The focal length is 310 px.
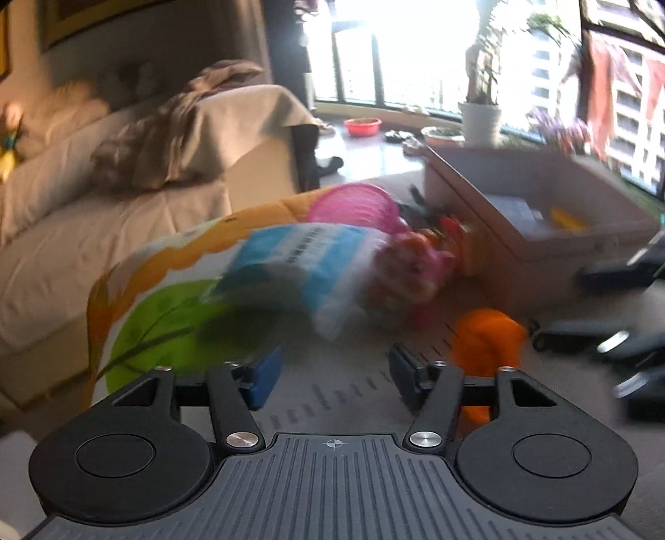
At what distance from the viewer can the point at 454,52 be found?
192.2cm

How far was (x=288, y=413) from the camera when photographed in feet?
0.548

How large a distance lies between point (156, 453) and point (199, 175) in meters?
0.815

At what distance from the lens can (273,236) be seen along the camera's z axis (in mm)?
231

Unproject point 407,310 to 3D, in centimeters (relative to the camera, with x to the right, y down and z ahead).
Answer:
(4.9, 2.4, 20.2)

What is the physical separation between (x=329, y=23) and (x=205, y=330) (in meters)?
3.754

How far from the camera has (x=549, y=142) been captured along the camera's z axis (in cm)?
131.9

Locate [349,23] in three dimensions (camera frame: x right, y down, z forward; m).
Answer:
(0.172, -2.632, 2.473)

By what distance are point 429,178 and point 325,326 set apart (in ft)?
0.698

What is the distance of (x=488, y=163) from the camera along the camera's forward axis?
0.321 meters

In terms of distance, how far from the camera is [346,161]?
6.807 feet

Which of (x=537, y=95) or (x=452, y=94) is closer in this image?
(x=537, y=95)

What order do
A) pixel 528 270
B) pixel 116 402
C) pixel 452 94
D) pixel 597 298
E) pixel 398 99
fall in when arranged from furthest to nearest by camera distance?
1. pixel 398 99
2. pixel 452 94
3. pixel 597 298
4. pixel 528 270
5. pixel 116 402

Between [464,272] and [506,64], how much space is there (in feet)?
7.376

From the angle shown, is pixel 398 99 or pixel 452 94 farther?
pixel 398 99

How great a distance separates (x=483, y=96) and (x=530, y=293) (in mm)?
2000

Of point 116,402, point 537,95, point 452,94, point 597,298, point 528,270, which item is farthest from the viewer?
point 452,94

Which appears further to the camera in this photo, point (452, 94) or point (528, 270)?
point (452, 94)

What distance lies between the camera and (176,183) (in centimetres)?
73.4

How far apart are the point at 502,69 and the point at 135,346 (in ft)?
7.617

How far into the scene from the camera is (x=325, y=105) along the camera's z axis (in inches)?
131.93

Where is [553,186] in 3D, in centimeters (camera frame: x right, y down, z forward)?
(29.5, -11.8, 32.9)

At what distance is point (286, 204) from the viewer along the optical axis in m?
0.375
